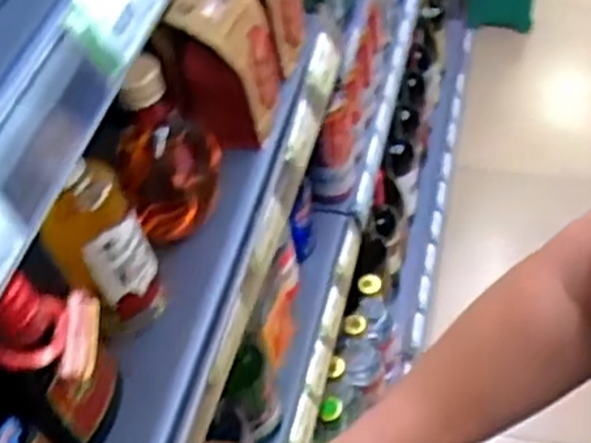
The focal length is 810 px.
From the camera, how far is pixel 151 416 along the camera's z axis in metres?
0.580

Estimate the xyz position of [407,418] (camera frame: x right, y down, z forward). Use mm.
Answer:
(66, 115, 469)

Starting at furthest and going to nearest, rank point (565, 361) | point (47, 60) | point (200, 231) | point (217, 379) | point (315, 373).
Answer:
point (315, 373) > point (200, 231) > point (217, 379) > point (565, 361) > point (47, 60)

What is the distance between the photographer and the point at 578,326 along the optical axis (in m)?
0.408

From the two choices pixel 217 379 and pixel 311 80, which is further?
pixel 311 80

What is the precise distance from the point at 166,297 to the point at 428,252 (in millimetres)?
964

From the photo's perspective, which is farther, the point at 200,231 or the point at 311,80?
the point at 311,80

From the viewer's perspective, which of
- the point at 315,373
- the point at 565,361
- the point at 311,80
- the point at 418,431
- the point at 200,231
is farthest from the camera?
the point at 315,373

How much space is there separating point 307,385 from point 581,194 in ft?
4.207

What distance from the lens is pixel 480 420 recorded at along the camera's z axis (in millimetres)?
459

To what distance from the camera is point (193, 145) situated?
24.80 inches

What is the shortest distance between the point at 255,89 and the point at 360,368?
61.3cm

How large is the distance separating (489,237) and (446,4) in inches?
22.26

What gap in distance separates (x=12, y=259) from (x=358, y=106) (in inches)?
32.80

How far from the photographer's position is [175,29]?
614mm

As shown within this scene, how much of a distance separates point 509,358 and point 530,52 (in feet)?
6.221

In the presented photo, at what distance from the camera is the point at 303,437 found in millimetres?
933

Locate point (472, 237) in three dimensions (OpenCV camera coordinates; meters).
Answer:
(0.409, 0.038, 1.822)

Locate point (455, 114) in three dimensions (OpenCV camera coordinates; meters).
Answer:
(0.370, -0.248, 1.816)

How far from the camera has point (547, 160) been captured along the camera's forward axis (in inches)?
77.69

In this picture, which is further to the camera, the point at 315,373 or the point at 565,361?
the point at 315,373

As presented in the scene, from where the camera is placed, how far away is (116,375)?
0.573 metres

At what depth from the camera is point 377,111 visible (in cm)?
123.3
